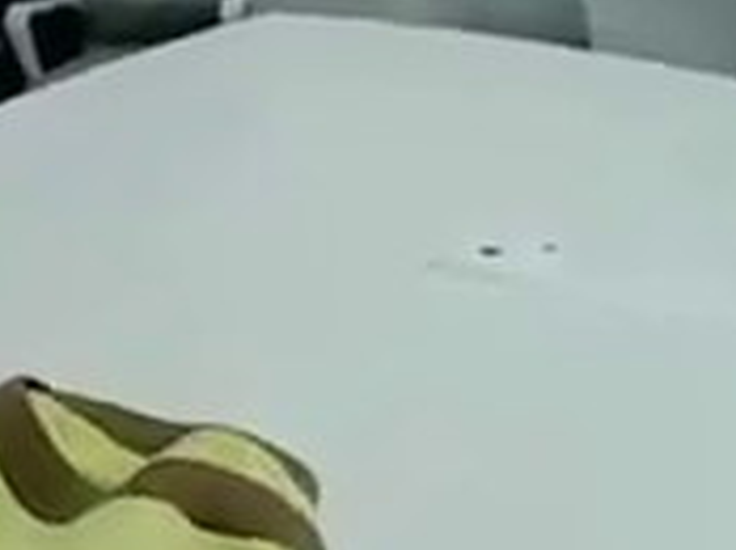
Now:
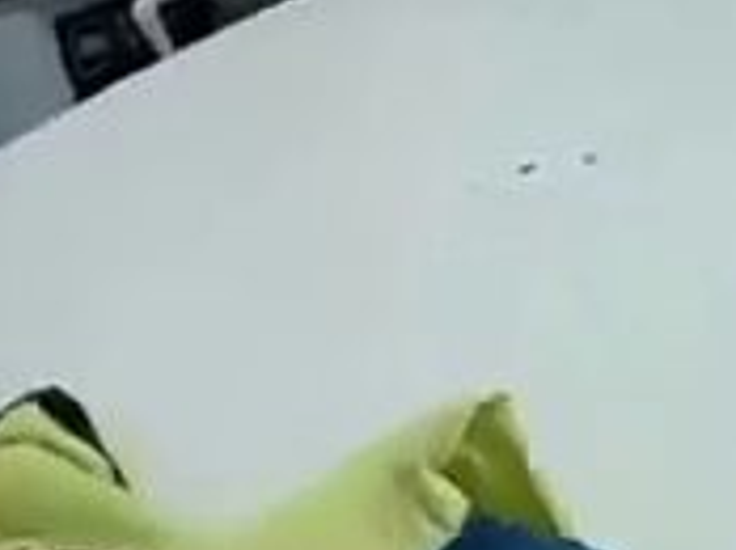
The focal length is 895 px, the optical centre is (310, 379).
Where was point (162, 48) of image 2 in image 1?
[29, 60]
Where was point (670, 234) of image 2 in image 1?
[621, 331]
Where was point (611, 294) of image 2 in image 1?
[575, 385]
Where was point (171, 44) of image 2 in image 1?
[39, 58]
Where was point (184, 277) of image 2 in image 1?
[126, 314]
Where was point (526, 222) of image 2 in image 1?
[480, 302]
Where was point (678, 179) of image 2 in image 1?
[620, 277]
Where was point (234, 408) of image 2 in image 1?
hidden
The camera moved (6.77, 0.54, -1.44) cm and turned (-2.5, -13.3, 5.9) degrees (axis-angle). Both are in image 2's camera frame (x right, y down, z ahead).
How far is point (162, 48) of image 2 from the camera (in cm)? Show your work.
Match in image 1: (29, 60)
Lens distortion: too large to triangulate
Estimated depth ≈ 209.4 cm
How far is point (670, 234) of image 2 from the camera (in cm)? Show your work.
Match in image 1: (621, 331)
Lens distortion: too large to triangulate
Estimated depth ≈ 35.7 cm
